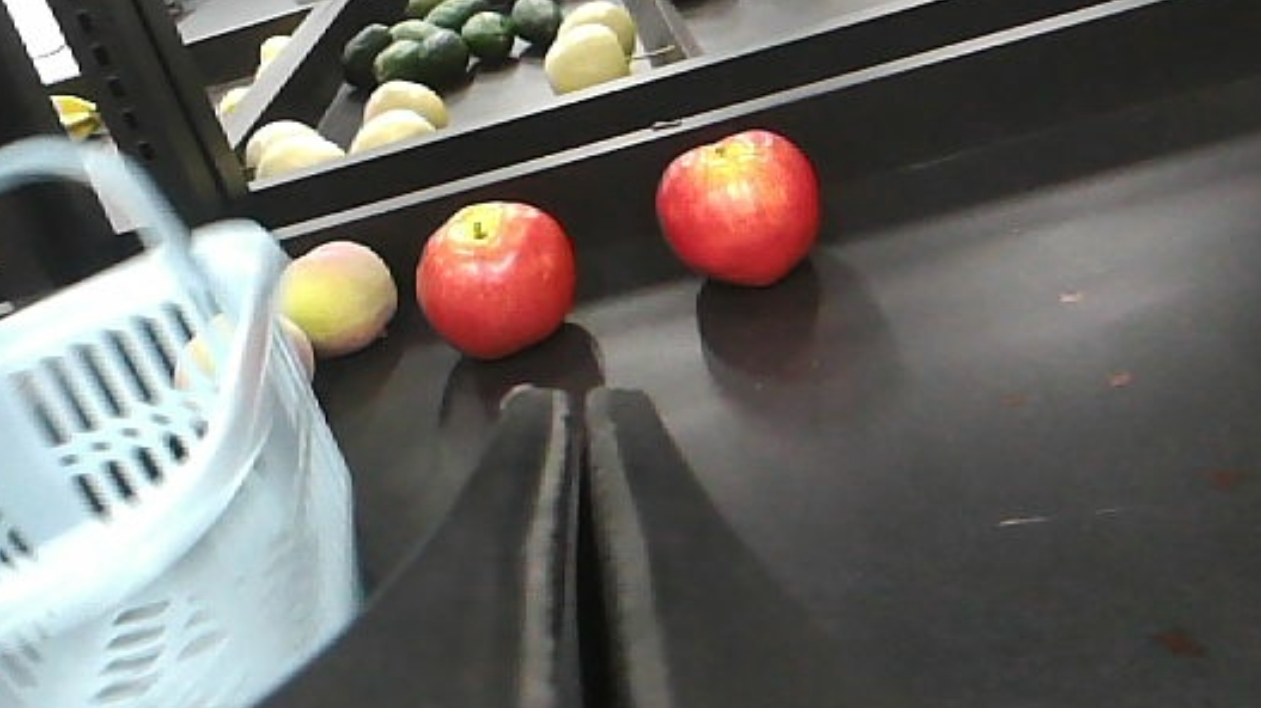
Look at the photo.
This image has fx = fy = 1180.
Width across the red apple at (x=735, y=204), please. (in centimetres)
9.4 centimeters
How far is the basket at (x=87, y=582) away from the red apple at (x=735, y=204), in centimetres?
42.4 centimeters
